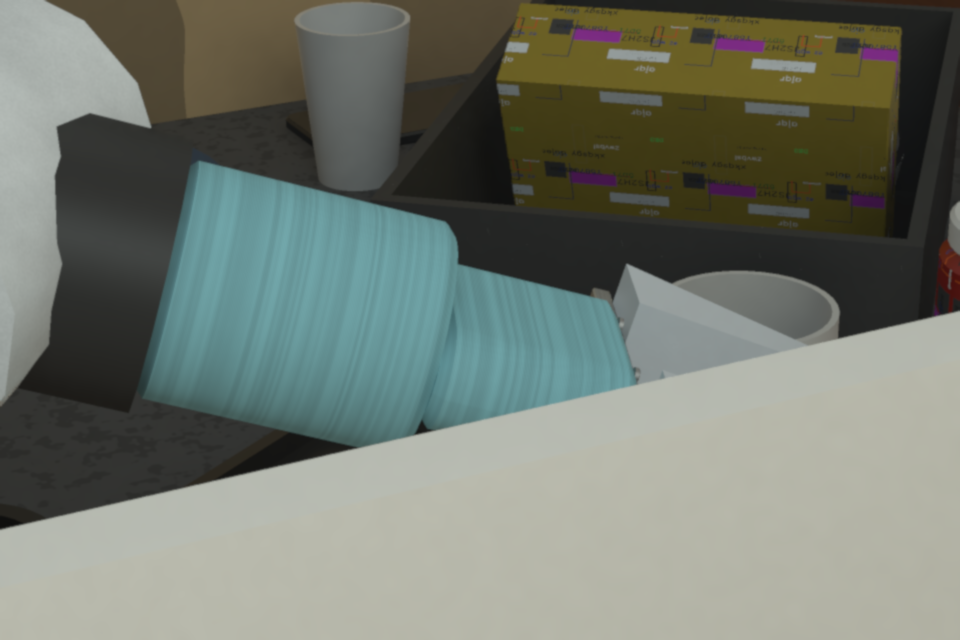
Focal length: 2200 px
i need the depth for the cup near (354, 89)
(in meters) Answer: ~1.351 metres
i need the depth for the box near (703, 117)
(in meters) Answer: ~1.125 metres
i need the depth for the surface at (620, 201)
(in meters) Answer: ~1.188 metres
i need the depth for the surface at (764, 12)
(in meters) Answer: ~1.346 metres
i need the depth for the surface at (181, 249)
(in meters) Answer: ~0.596 metres
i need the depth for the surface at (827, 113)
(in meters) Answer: ~1.104 metres
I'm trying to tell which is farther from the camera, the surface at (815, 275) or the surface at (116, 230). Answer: the surface at (815, 275)
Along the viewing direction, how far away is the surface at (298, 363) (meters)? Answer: ~0.604 metres
